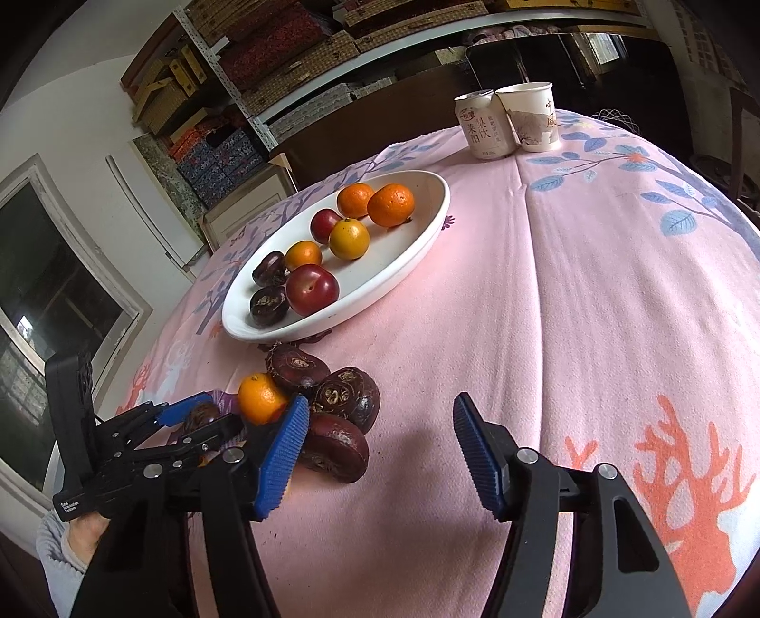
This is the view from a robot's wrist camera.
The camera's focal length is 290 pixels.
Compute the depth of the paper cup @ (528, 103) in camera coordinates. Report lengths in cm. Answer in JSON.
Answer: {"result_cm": 22.6}
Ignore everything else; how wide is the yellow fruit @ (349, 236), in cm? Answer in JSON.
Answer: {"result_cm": 3.5}
